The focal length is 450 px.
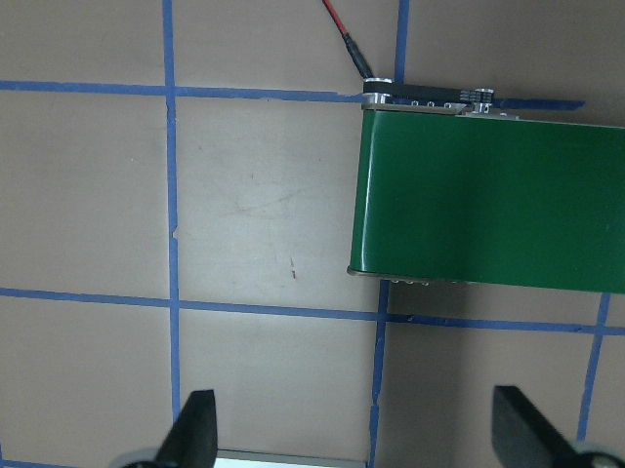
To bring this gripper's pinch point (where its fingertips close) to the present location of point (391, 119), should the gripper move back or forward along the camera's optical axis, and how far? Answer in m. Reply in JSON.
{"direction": "forward", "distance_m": 0.239}

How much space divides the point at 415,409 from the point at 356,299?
0.499 ft

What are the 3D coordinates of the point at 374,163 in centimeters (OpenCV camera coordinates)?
(5.4, -6.6, 40.9)

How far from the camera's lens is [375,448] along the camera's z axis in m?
0.55

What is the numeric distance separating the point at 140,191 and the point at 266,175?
14.3cm

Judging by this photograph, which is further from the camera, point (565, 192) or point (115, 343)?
point (115, 343)

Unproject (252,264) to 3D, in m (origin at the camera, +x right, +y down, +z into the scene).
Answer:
(-0.071, 0.033, 0.511)

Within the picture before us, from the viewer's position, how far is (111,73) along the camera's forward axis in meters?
0.48

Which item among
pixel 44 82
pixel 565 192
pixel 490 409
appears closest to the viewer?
pixel 565 192

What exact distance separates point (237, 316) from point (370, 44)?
32.9 centimetres

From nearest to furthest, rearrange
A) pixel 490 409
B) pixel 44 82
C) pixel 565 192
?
pixel 565 192
pixel 44 82
pixel 490 409

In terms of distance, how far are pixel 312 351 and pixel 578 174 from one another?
1.082ft

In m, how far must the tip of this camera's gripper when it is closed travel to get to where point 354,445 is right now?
0.44

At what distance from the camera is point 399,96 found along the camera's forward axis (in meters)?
0.40

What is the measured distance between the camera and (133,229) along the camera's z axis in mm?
512

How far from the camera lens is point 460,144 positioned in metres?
0.40

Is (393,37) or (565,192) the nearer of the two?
(565,192)

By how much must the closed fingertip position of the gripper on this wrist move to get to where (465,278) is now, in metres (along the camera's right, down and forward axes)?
(0.127, -0.018, 0.259)

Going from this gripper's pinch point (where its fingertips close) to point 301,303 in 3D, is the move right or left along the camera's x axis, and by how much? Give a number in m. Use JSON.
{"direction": "left", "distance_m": 0.028}

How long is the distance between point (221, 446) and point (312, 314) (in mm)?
210

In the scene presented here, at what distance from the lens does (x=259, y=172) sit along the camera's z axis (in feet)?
1.61

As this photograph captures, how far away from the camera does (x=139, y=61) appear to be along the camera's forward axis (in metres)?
0.47

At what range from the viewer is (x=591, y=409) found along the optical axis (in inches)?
20.49

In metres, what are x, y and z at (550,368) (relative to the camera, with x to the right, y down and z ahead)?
(0.267, 0.150, 0.513)

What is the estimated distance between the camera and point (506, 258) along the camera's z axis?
0.42 m

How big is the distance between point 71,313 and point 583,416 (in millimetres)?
612

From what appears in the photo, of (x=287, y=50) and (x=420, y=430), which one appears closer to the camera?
(x=287, y=50)
